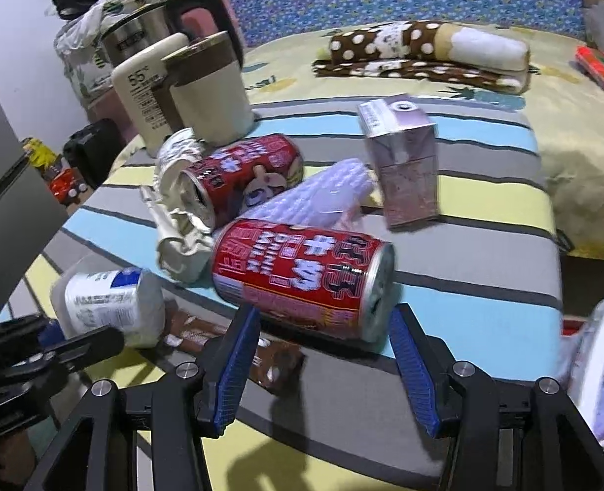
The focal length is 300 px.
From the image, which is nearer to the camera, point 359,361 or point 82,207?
point 359,361

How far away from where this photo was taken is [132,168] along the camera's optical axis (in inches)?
16.66

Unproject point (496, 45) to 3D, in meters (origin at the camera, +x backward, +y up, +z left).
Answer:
(-0.394, 0.382, -0.367)

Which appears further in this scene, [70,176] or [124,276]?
[70,176]

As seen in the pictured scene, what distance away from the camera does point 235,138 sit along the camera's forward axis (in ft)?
1.183

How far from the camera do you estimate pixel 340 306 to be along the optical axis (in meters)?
0.119

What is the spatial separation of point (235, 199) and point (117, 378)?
0.500 feet

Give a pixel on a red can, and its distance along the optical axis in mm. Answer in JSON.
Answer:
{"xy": [304, 277], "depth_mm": 126}

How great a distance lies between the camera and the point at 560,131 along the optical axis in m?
0.315

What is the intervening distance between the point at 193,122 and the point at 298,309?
283 millimetres

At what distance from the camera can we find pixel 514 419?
5.8cm

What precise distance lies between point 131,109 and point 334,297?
0.411 m

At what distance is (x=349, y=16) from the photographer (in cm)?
105.1

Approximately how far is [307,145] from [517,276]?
23.1cm

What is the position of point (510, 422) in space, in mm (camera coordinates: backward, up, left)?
(-59, -51, -57)

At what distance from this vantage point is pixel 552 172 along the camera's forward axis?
0.322 metres

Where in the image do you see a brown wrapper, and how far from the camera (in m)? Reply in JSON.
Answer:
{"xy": [274, 362], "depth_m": 0.140}

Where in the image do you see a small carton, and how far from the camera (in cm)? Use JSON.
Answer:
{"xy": [403, 166], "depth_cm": 15.5}

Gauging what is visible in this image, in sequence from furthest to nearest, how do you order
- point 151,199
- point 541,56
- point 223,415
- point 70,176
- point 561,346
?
point 70,176, point 541,56, point 151,199, point 561,346, point 223,415

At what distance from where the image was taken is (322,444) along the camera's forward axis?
11.7 centimetres
